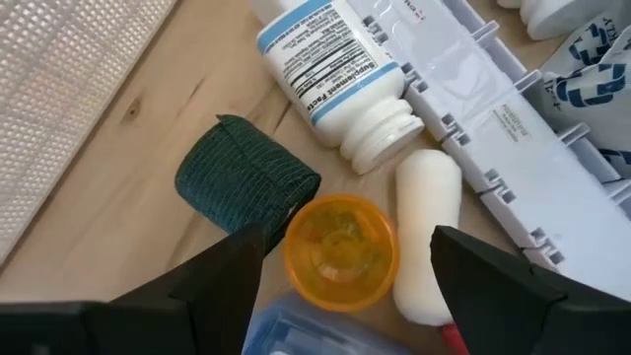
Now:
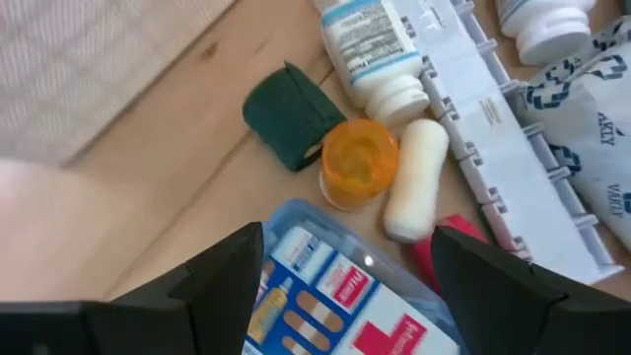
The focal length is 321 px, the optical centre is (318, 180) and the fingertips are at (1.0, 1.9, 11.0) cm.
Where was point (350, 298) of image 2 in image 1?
out of view
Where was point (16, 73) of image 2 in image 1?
out of view
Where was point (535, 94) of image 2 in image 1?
[570, 87]
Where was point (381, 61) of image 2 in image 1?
[346, 87]
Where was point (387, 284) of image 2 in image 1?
out of view
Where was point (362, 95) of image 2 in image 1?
[332, 134]
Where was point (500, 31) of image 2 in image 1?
[495, 2]
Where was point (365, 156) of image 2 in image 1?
[350, 238]
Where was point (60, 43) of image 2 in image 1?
out of view
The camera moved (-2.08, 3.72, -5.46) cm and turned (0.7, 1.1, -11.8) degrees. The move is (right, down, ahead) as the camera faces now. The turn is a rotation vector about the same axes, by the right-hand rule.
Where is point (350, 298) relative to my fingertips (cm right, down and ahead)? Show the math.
Same point in image 1: out of view, so can't triangulate
Depth: about 17.1 cm
Right of the camera = (x - centre x) * depth / focal length = (350 - 318) * 17.1 / 321 = 1.7 cm
Down from the camera = (y - centre y) * depth / focal length = (298 - 180) * 17.1 / 321 = 6.3 cm
Offset = (right, down, depth) - fingertips = (1.7, 6.3, 17.1) - (1.0, 1.9, 11.0) = (0.7, 4.4, 6.1) cm
Between the fingers? no
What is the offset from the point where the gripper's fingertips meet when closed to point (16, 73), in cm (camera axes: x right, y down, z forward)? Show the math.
Same point in image 1: out of view, so can't triangulate
Depth: about 15.4 cm
Right of the camera: about -14.7 cm
Down from the camera: about -5.2 cm
Offset = (right, down, depth) - fingertips = (-14.7, -5.2, 15.4) - (1.0, 1.9, 11.0) = (-15.7, -7.1, 4.4) cm
Between the fingers? no
